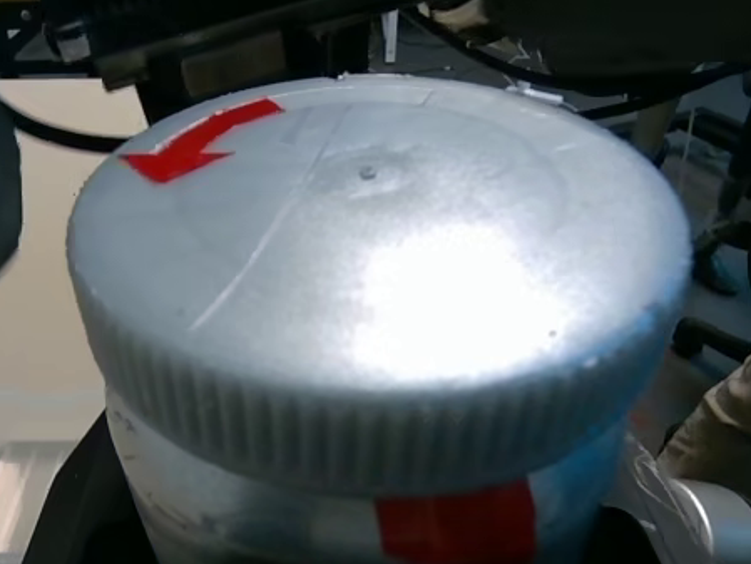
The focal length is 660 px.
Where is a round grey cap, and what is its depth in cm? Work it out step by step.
Pixel: (410, 287)
Edge pixels: (74, 285), (683, 285)
Size in pixels = 683 - 74 = 609 px
True size ≈ 5.8 cm
Distance = focal length × true size / size in pixels = 660 × 5.8 / 609 = 6.3 cm
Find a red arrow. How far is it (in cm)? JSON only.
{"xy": [183, 154], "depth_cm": 7.8}
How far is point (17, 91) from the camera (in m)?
0.710
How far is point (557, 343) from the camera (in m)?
0.056
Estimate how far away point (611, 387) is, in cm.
5.8
